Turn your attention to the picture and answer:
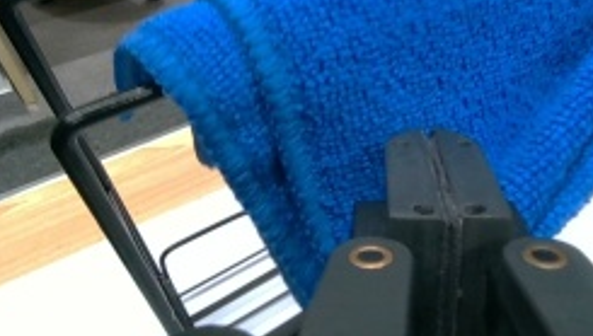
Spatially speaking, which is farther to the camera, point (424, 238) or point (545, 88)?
point (545, 88)

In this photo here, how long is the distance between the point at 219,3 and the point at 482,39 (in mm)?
63

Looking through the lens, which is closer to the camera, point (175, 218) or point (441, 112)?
point (441, 112)

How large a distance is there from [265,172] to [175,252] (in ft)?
0.96

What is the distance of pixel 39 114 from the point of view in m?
1.41

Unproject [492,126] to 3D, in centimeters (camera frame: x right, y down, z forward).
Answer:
(4.9, -1.0, 12.5)

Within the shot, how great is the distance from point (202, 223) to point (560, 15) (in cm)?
32.7

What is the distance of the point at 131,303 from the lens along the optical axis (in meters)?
0.37

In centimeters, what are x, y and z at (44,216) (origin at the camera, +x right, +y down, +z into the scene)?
(-19.4, 3.7, 44.4)

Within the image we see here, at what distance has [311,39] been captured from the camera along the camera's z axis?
115mm

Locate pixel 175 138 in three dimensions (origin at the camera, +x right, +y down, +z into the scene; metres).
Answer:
(-0.107, -0.027, 0.495)

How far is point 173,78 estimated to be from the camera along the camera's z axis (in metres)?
0.11

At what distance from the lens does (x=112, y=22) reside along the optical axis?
5.458 ft

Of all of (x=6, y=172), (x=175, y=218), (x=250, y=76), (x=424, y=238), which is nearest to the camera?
(x=424, y=238)

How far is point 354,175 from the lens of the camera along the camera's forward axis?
0.11m

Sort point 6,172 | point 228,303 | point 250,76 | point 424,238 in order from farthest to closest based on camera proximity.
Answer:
point 6,172 → point 228,303 → point 250,76 → point 424,238

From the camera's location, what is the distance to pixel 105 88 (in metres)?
1.46

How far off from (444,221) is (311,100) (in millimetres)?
50

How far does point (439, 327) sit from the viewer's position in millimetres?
81

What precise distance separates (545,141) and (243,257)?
11.47 inches

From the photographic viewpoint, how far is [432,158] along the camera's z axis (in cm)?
9.4

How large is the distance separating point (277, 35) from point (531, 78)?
66 millimetres
